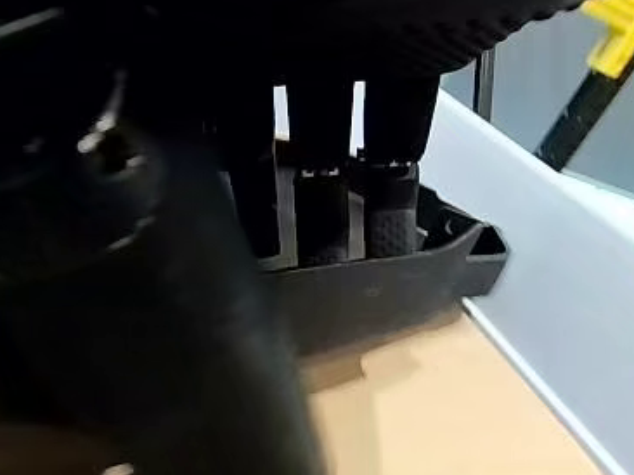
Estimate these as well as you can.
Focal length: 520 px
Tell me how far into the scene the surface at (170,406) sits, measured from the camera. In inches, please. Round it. about 3 inches
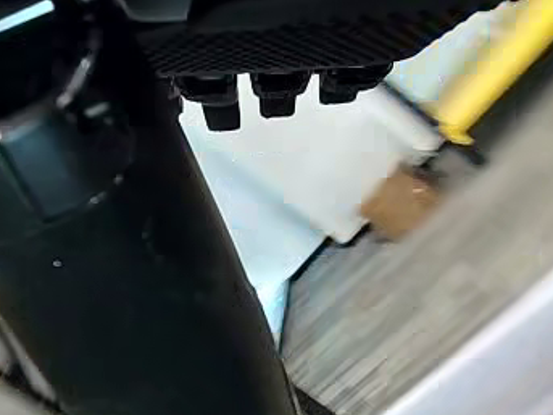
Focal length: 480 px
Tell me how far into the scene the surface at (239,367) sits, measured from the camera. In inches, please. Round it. about 3 inches
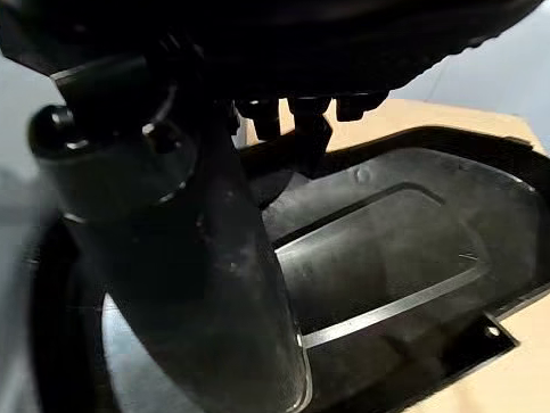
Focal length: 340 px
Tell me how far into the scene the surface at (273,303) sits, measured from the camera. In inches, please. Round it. about 3 inches
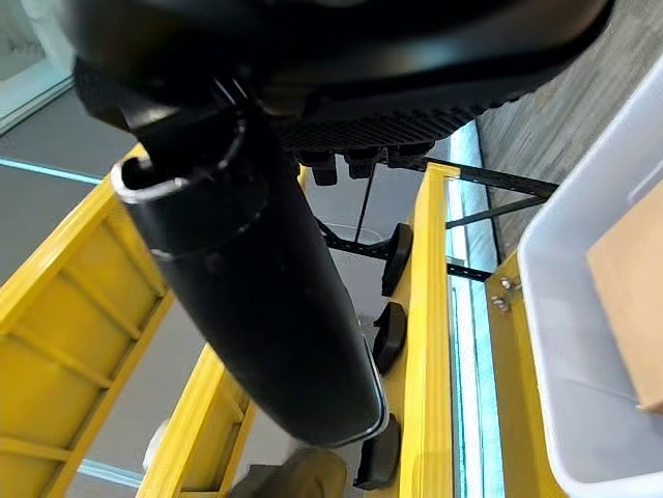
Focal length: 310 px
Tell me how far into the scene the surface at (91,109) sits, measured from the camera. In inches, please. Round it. about 2 inches
